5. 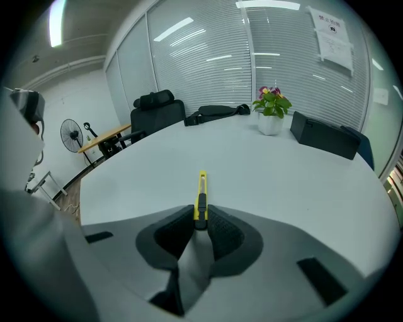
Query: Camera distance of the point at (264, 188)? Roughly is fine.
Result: 123 mm.
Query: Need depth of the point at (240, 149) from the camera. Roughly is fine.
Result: 216 mm.
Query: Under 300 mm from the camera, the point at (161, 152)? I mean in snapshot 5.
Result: Yes.
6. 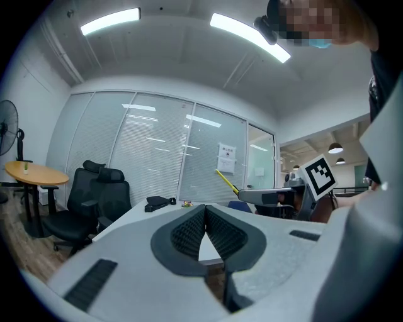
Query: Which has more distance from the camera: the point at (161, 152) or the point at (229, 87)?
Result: The point at (229, 87).
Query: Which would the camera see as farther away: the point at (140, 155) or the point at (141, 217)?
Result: The point at (140, 155).
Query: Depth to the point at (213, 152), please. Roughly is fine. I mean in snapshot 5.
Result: 222 mm.
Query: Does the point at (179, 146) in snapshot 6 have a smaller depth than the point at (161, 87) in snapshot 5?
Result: No.
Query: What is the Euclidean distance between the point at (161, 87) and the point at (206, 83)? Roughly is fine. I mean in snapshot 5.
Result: 608 mm.
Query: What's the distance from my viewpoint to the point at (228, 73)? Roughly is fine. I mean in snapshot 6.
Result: 1720 mm.
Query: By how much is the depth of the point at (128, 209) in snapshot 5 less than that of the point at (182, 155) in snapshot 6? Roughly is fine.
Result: 1218 mm.
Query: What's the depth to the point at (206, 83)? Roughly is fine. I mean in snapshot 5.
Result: 703 mm.
